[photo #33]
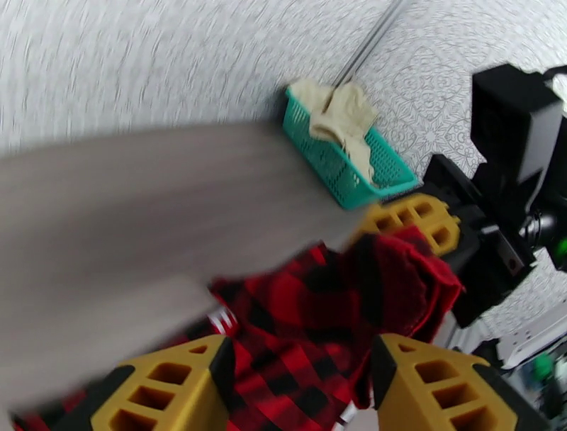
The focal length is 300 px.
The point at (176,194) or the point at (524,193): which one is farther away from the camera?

The point at (176,194)

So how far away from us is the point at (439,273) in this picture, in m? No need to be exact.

Approx. 0.10 metres

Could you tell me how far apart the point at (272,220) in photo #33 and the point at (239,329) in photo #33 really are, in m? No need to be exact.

Approx. 0.24 metres

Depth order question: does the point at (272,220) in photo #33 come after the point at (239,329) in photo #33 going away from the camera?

Yep

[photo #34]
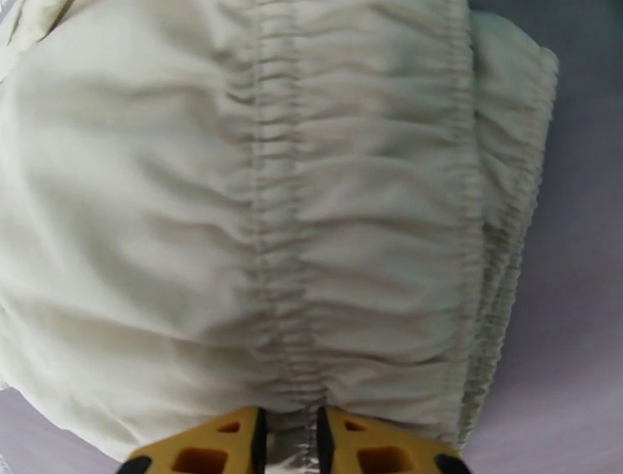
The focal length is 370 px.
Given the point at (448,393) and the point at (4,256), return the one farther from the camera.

The point at (4,256)

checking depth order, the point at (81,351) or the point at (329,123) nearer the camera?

The point at (329,123)

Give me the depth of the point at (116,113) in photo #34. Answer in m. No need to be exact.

Approx. 0.09 metres

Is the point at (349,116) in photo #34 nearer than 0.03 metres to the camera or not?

Nope

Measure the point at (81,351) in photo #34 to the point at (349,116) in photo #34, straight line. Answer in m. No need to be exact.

Approx. 0.11 metres

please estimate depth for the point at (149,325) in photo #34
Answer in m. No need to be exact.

Approx. 0.09 metres

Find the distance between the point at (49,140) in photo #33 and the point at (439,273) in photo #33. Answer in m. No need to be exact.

Approx. 0.58 metres

